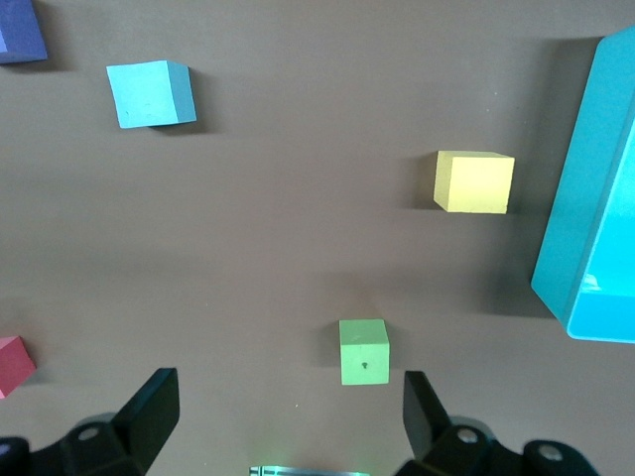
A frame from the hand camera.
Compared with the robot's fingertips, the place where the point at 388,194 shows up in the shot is higher.
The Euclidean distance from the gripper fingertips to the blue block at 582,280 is 14 inches.
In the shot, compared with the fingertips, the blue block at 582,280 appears higher.
